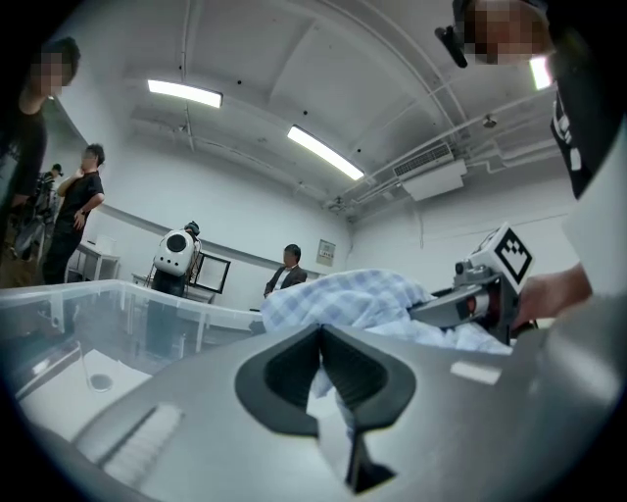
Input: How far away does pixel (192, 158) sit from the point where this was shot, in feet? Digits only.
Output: 6.7
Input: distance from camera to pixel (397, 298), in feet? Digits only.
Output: 0.5
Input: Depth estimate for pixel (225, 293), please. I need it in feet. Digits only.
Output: 7.4
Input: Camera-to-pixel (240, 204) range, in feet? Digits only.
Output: 8.2
